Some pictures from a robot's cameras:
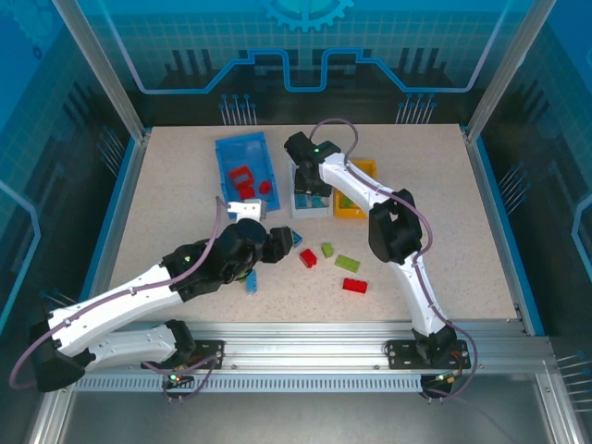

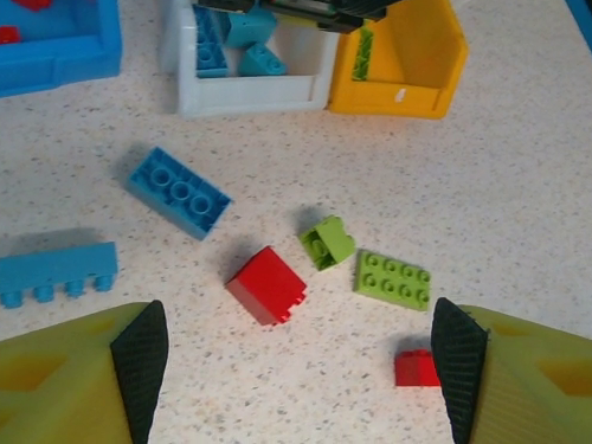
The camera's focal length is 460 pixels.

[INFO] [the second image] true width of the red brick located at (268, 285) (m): 0.04
